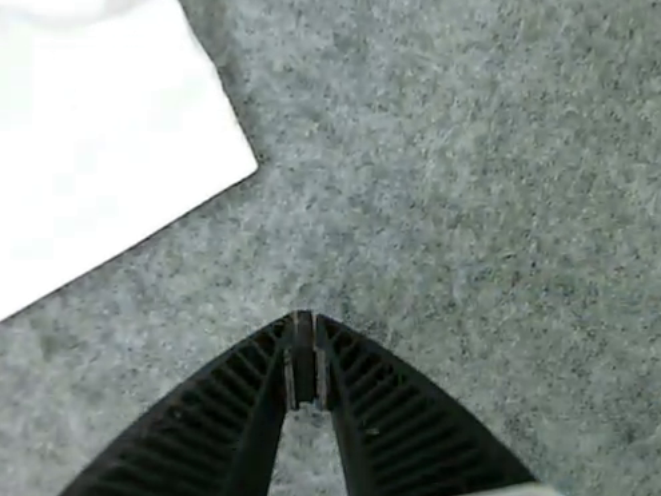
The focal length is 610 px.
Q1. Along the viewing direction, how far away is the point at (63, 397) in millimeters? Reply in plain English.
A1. It's about 146 mm away.

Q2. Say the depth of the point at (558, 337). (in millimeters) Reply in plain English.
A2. I'd estimate 160 mm.

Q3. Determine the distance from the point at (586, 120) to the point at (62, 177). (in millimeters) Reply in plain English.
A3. roughly 131 mm

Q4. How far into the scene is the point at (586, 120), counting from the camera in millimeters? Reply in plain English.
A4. I'd say 157 mm.

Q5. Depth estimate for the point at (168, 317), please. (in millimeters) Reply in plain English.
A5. It's roughly 147 mm from the lens.

